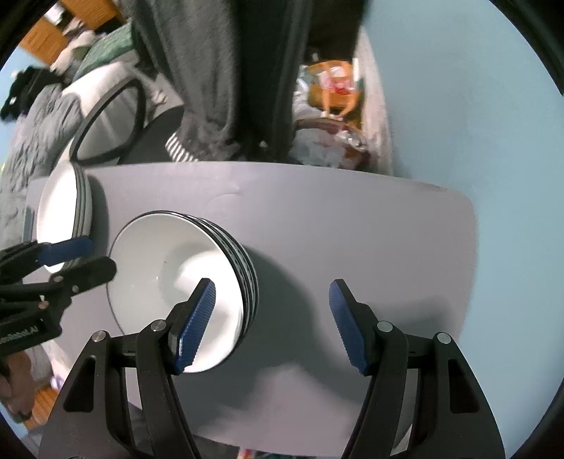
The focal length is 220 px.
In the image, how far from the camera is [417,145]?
28.9 cm

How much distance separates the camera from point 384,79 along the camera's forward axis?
386mm

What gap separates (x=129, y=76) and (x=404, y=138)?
0.645 m

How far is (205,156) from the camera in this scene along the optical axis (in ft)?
1.384

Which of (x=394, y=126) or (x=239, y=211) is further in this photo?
(x=394, y=126)

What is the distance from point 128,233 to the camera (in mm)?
135

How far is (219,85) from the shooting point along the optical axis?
0.281 metres

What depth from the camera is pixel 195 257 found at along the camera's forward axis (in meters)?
0.173

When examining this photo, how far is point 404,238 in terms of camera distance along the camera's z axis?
0.625 ft

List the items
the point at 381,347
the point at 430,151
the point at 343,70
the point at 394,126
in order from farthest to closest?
the point at 343,70 > the point at 394,126 > the point at 430,151 > the point at 381,347

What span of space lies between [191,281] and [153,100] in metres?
1.259

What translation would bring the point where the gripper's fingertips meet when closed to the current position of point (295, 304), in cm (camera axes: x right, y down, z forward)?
(2.0, 3.6, 6.9)

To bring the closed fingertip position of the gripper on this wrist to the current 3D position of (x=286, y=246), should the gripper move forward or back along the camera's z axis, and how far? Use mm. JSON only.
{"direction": "forward", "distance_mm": 74}

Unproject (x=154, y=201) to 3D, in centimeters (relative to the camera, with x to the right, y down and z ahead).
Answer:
(-13.7, -3.1, 22.3)

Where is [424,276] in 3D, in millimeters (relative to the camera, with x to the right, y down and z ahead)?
(160, 51, 185)

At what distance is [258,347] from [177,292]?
0.099m

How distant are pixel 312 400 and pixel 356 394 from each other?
5.2cm

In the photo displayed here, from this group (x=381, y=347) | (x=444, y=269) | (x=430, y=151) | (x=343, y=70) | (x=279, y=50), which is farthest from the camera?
(x=343, y=70)

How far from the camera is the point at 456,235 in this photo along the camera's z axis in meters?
0.182

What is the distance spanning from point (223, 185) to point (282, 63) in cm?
13.7

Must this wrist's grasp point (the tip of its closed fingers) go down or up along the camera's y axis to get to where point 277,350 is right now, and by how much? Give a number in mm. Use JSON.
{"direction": "down", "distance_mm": 88}

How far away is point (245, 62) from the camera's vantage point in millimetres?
227

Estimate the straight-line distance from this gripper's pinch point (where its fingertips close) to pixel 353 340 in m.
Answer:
0.063

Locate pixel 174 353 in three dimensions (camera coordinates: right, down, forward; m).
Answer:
(-0.036, 0.045, 0.063)

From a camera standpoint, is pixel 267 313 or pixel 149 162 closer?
pixel 267 313

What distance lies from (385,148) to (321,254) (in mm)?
440

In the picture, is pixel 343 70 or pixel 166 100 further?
pixel 166 100
